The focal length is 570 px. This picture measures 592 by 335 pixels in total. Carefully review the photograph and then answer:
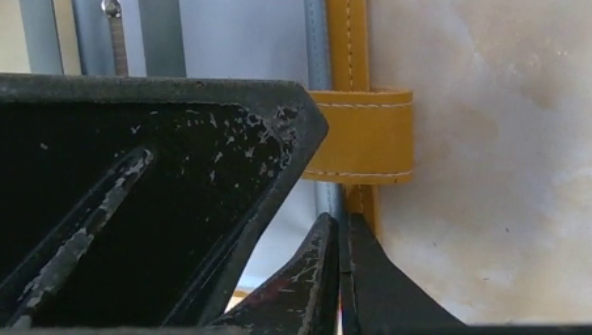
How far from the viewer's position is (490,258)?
13.8 centimetres

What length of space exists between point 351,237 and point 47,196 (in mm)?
64

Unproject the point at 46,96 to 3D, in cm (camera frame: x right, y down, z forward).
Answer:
(-3.2, -0.9, 7.6)

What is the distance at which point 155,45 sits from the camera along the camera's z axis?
0.160m

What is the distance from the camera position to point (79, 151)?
0.263 ft

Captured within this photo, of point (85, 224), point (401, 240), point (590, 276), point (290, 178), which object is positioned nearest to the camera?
point (85, 224)

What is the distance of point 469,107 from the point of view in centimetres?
13.3

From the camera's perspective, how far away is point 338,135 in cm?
13.0

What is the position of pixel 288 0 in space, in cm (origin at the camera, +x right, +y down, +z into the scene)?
(-0.1, -4.2, 14.1)

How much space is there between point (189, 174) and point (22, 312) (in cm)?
2.9

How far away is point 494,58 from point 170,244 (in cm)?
8.4

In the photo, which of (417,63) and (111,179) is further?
(417,63)

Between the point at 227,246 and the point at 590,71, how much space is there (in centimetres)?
8.6

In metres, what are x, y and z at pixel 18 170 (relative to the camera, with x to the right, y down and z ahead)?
(-0.035, 0.000, 0.076)

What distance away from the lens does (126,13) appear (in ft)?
0.530

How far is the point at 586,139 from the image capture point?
0.121 meters

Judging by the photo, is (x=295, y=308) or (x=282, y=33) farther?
(x=282, y=33)

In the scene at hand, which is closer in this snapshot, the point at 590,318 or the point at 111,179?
the point at 111,179

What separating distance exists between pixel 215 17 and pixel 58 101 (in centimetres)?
8.0

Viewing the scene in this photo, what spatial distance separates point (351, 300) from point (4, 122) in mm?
55

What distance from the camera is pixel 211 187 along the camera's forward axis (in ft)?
0.306

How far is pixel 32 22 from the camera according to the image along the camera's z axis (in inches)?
6.97

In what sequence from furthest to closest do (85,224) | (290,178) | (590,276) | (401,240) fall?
(401,240)
(590,276)
(290,178)
(85,224)
